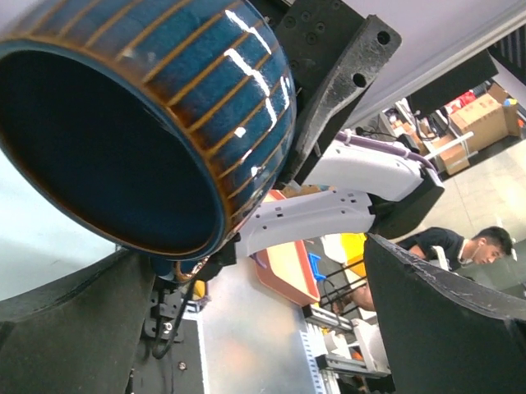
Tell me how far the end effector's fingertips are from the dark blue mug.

90 millimeters.

